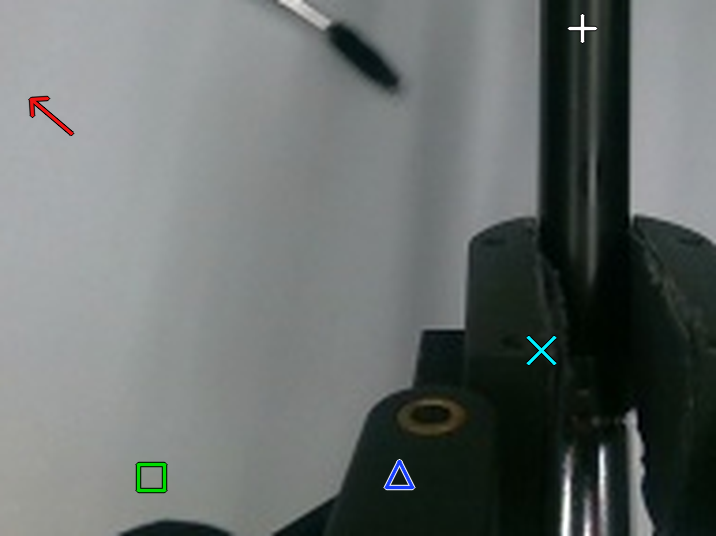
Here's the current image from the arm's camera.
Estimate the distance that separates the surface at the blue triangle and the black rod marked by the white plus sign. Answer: 5.0 centimetres
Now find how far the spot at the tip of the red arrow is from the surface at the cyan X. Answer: 21.3 centimetres
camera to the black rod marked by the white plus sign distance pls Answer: 8.3 centimetres
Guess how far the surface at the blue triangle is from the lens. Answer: 6.5 centimetres
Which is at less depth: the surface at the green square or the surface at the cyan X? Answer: the surface at the cyan X
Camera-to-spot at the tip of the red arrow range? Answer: 24.8 centimetres
